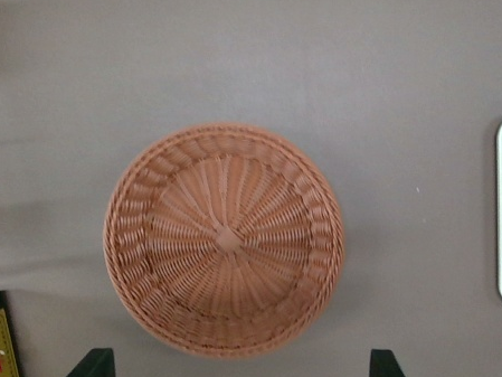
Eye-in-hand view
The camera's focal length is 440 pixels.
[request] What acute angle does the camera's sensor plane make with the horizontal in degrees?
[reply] ~6°.
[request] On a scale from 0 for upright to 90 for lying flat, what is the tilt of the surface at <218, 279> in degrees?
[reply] ~88°.
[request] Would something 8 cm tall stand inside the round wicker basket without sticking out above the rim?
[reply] No.
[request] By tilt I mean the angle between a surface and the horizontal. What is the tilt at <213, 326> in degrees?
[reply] ~55°.
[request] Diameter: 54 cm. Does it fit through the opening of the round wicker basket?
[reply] No.
